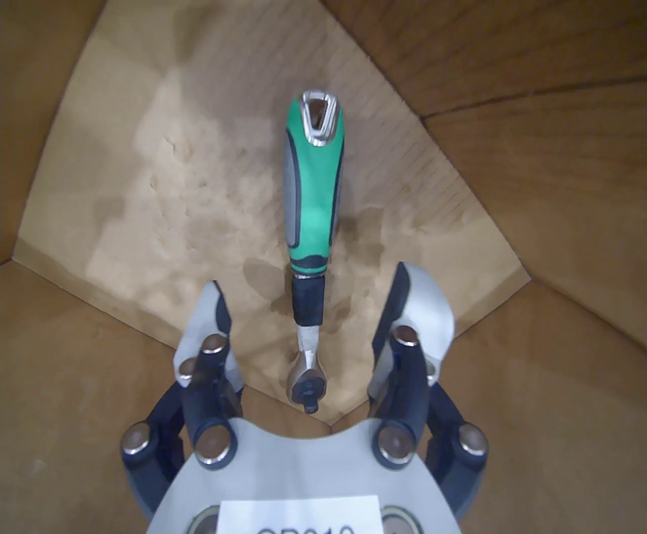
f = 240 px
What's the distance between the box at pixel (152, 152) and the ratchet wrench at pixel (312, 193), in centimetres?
9cm
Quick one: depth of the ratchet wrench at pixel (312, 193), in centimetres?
11cm
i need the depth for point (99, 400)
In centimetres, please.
13cm
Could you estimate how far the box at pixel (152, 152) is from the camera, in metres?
0.12m
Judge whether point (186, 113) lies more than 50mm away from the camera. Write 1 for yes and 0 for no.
1
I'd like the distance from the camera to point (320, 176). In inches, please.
4in
